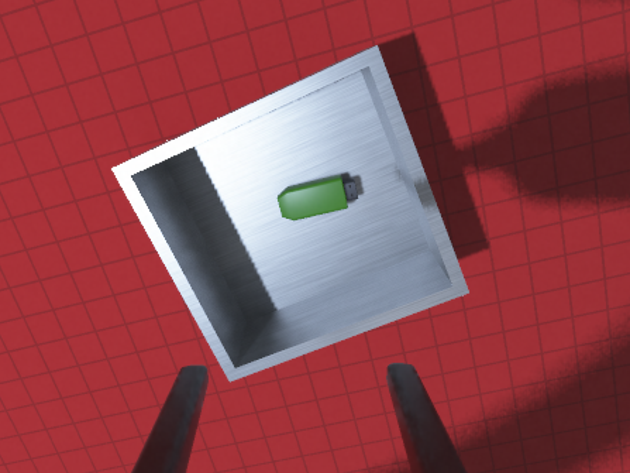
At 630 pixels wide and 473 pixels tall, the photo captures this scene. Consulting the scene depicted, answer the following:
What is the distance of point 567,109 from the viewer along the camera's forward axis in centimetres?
28.4

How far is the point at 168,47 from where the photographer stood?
27.3 cm

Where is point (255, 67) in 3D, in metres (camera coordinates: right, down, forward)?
(-0.032, -0.090, 0.276)

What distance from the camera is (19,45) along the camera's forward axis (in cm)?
27.2

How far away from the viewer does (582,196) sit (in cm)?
29.9

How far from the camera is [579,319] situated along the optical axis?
323mm

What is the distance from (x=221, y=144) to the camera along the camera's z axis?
286mm

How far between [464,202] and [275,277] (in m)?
0.117

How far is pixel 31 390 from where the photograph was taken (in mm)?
339

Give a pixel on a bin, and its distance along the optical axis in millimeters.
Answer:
[306, 264], 308 millimeters

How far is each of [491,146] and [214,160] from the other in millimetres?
152

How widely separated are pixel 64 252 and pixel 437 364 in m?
0.241

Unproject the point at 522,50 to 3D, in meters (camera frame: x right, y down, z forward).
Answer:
(0.107, -0.096, 0.275)

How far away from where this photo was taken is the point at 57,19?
0.268 metres

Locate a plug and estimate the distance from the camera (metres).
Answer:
(316, 198), 0.284 metres
